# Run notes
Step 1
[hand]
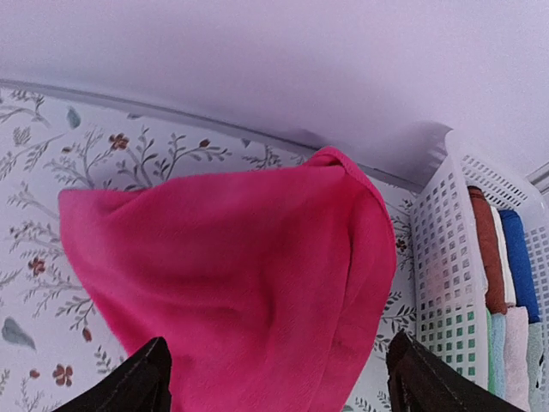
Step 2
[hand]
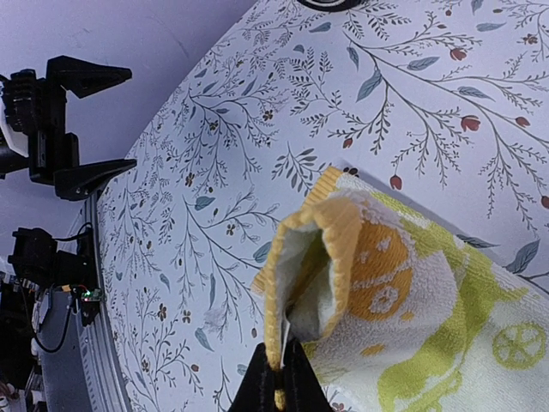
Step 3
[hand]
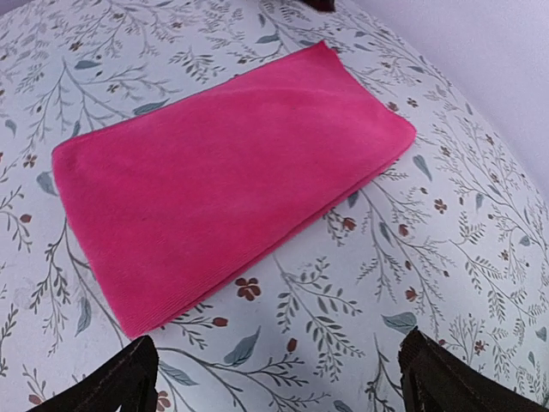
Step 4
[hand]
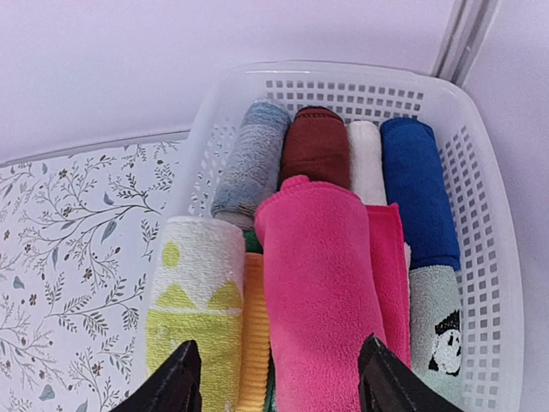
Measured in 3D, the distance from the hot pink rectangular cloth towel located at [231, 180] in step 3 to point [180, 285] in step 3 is 8.2 centimetres.
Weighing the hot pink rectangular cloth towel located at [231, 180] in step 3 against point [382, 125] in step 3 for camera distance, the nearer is the hot pink rectangular cloth towel located at [231, 180] in step 3.
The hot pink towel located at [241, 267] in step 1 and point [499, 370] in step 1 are 26.6 centimetres apart.
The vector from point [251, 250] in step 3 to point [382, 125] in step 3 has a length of 17.6 centimetres.
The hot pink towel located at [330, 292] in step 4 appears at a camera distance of 14.7 centimetres.
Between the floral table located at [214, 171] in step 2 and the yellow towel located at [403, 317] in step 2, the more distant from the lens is the floral table.
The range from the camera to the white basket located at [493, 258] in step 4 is 18.3 centimetres.
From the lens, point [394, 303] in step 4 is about 16.8 centimetres away.
